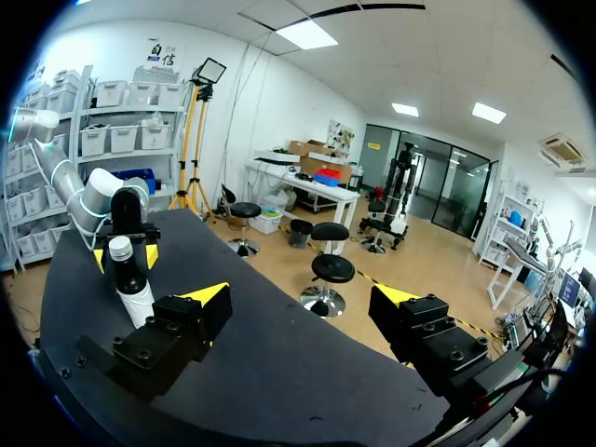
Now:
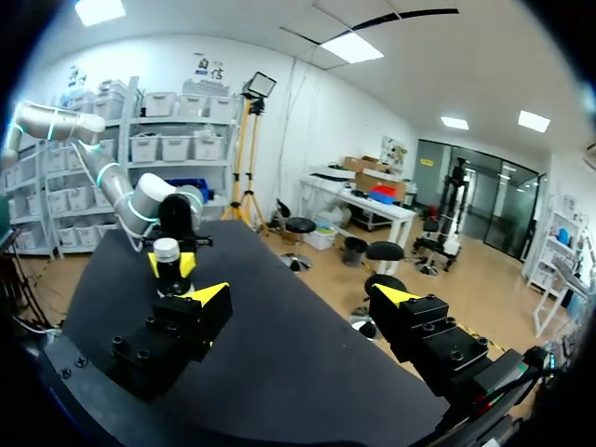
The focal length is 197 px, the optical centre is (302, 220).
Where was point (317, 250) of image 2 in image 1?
[263, 234]
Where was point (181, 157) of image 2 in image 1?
[129, 148]
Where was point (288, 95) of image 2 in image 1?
[237, 81]
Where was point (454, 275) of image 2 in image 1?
[402, 253]
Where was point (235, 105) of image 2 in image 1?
[183, 92]
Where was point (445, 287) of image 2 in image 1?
[394, 264]
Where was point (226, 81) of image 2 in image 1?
[177, 67]
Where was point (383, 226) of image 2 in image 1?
[328, 208]
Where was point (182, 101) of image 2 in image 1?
[133, 89]
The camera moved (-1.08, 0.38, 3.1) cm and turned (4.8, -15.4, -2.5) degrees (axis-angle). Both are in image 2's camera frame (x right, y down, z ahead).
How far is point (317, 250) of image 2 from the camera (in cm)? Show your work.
Same point in image 1: (263, 234)
Lens distortion: small
Corrected for the turn = (263, 234) rotated by (-4.8, 15.4, 2.5) degrees = (315, 250)
Parallax in x = 315 − 317 = -2 px, too small to triangulate
Estimated depth ≈ 236.7 cm
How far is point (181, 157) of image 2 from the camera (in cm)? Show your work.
Same point in image 1: (129, 148)
Lens distortion: too large to triangulate
Estimated depth ≈ 147.9 cm
